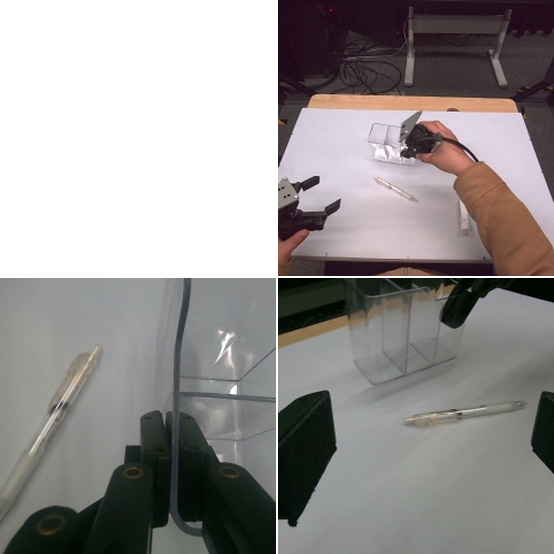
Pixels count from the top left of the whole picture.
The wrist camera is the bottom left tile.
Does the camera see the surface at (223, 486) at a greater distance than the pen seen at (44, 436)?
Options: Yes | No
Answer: No
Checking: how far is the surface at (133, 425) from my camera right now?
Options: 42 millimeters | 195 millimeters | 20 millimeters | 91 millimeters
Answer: 195 millimeters
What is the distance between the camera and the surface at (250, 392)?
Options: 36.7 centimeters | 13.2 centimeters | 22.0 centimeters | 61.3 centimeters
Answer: 22.0 centimeters
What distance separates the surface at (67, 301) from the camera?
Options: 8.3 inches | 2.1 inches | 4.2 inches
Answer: 8.3 inches
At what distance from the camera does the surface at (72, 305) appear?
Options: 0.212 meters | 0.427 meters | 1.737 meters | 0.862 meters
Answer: 0.212 meters
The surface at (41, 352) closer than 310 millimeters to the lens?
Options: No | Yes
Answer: Yes
